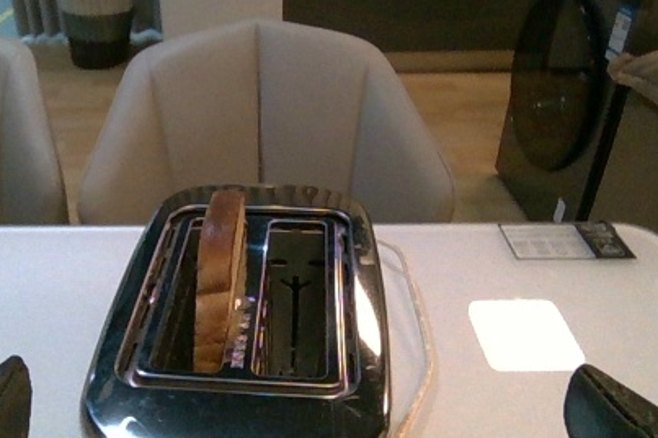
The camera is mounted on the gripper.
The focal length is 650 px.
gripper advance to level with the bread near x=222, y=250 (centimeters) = 23
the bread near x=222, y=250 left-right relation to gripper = left
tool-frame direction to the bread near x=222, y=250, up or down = down
